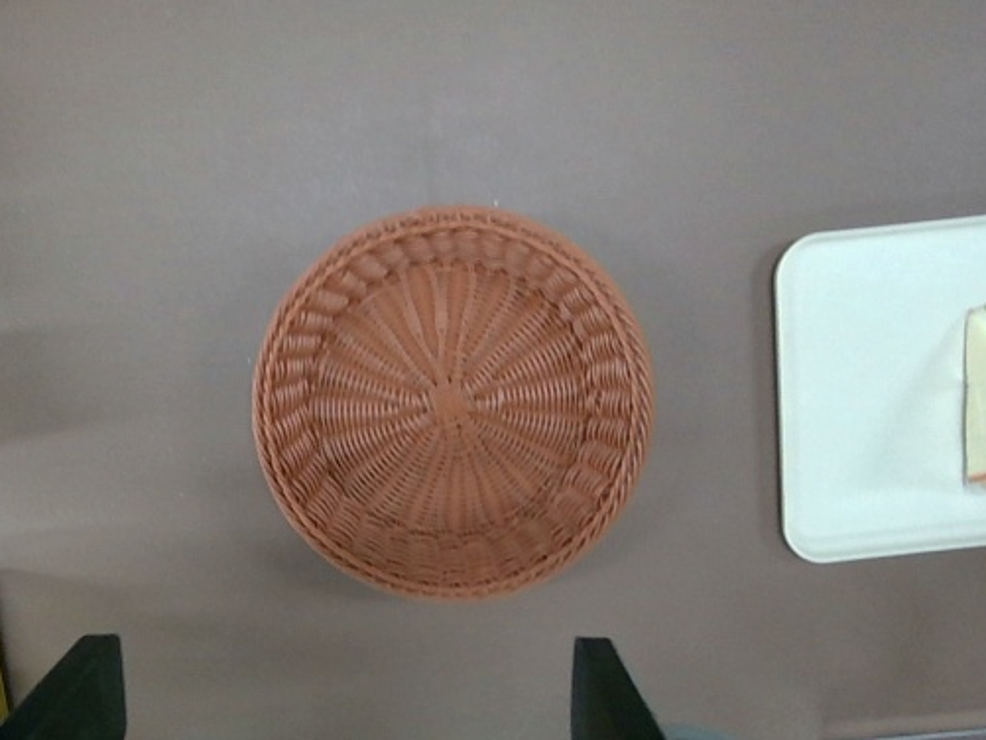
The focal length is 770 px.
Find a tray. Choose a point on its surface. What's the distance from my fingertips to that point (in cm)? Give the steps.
Where the fingertips would meet: at (354, 648), depth ~ 16.3 cm
Tray: at (868, 394), depth ~ 60.9 cm
Ahead = object depth - fingertip depth = 60.9 - 16.3 = 44.6 cm
Right of the fingertips ~ 37.9 cm
Down from the fingertips ~ -6.0 cm
Distance = sqrt(ahead**2 + right**2 + down**2) = sqrt(44.6**2 + 37.9**2 + (-6.0)**2) = 58.8 cm
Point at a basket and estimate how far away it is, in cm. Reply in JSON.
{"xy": [451, 400], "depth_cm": 59.8}
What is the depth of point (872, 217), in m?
0.590
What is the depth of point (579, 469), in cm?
59.6
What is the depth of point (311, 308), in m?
0.557
